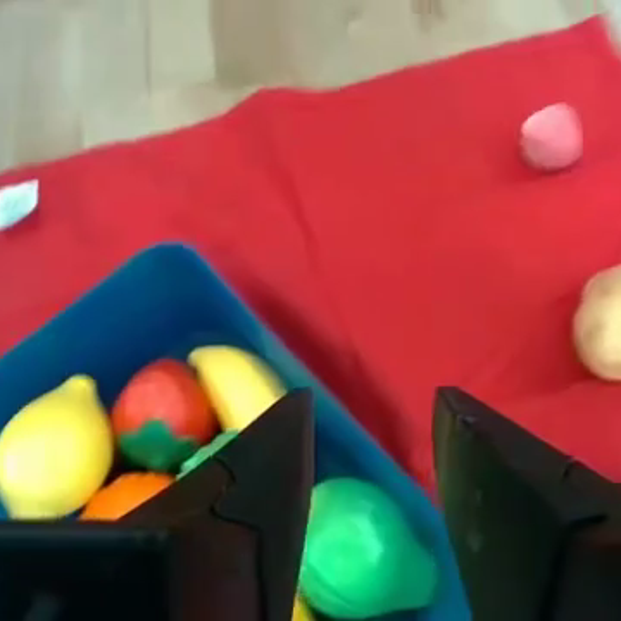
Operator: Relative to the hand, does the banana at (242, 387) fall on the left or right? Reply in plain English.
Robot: Going by the photo, left.
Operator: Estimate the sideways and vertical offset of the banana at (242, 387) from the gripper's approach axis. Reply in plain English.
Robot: Shift 46 mm left and 55 mm down.
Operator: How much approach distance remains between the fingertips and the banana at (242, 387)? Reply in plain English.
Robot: Approximately 119 mm.
